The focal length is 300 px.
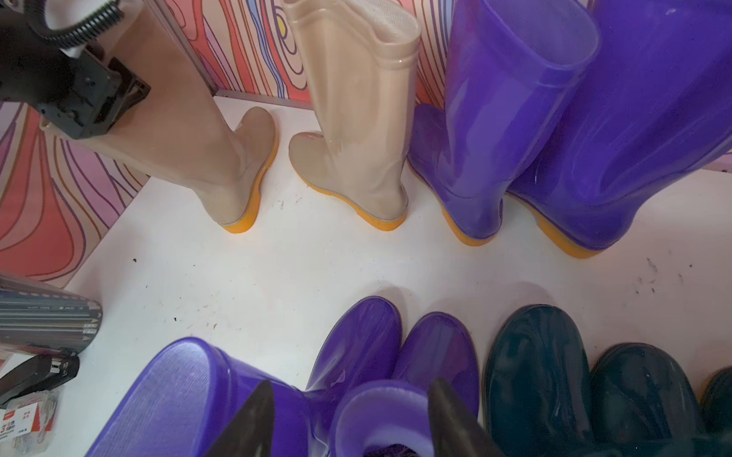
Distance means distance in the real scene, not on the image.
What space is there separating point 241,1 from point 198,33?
0.507 feet

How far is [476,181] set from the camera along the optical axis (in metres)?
0.318

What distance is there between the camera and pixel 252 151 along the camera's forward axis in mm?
502

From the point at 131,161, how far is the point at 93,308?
0.275m

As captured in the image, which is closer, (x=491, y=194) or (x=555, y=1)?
(x=555, y=1)

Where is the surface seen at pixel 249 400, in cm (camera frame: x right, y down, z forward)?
(-3.2, 4.4, 8.1)

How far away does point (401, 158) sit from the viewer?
318mm

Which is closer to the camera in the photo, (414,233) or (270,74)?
(414,233)

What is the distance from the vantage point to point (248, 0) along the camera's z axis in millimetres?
510

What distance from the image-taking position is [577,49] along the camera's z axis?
18.0 centimetres

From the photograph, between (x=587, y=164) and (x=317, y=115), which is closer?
(x=587, y=164)

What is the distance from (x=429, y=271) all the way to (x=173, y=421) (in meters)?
0.340

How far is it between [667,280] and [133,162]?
623 mm

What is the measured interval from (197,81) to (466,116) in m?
0.314

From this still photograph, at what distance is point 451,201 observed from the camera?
0.386m

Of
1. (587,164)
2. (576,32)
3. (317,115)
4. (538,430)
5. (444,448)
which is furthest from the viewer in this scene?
(317,115)

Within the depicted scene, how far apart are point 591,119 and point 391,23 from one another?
0.196 m

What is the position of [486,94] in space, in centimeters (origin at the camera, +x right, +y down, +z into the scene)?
(9.1, -9.5, 23.2)

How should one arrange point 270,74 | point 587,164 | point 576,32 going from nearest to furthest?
point 576,32 → point 587,164 → point 270,74

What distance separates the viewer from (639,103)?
24.6cm

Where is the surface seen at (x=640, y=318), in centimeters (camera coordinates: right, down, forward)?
(30.7, 9.4, 35.2)

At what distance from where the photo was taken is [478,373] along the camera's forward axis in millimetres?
333

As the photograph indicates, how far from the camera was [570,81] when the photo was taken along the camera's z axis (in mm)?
179
